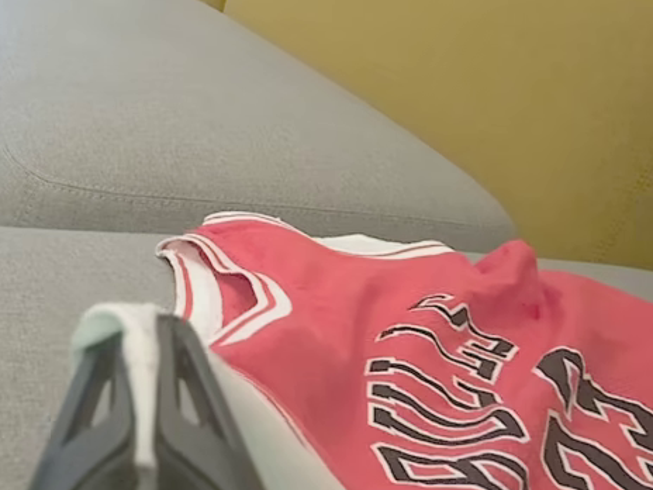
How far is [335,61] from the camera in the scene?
119.3 centimetres

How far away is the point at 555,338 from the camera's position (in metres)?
0.389

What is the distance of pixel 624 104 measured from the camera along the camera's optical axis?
0.779 m

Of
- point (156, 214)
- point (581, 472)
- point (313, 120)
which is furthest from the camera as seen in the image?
point (313, 120)

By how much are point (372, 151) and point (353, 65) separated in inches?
16.75

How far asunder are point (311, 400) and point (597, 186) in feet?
2.046

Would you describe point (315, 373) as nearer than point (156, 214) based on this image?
Yes

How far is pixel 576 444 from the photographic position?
31.6 cm

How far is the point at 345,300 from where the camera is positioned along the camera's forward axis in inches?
13.45

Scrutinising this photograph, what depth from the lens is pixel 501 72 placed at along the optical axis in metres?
0.902

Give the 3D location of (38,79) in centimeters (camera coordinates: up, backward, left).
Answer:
(17.0, -65.6, 28.5)

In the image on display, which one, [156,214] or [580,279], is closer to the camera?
[580,279]

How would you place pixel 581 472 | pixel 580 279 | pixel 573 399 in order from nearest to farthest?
pixel 581 472
pixel 573 399
pixel 580 279

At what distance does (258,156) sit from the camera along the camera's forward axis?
647 millimetres

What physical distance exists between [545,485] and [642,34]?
0.616m

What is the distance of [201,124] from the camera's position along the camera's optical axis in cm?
65.5

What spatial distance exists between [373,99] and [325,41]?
0.193 metres

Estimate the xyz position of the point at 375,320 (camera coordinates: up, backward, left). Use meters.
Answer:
(-0.036, -0.344, -0.022)

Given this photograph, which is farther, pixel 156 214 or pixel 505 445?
pixel 156 214

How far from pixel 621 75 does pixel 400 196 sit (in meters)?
0.259

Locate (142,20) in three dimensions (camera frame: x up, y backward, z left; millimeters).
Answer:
(338, -1014, 270)

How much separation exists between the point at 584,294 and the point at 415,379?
0.176m

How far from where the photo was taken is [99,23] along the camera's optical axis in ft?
2.996
